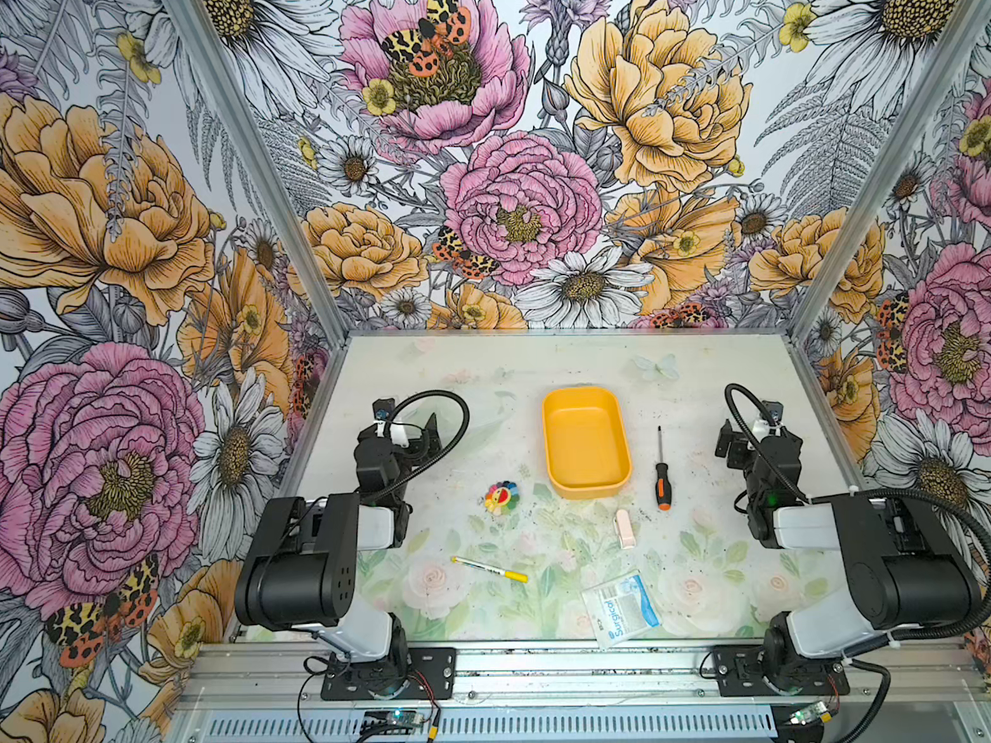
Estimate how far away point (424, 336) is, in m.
1.253
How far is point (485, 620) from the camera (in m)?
0.804
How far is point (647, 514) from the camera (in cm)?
92.6
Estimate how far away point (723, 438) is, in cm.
88.2
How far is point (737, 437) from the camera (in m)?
0.859
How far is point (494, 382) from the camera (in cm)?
114.1
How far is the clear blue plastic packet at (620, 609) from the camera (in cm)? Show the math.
Real span ≈ 11.0 cm
Edges: (589, 620), (650, 598)
Span in pixels = √((650 − 589)² + (620 − 598)²) = 65 px
Focal length ≈ 480 px
Depth = focal length × real span ÷ span in pixels = 480 × 11.0 ÷ 65 = 81.2 cm
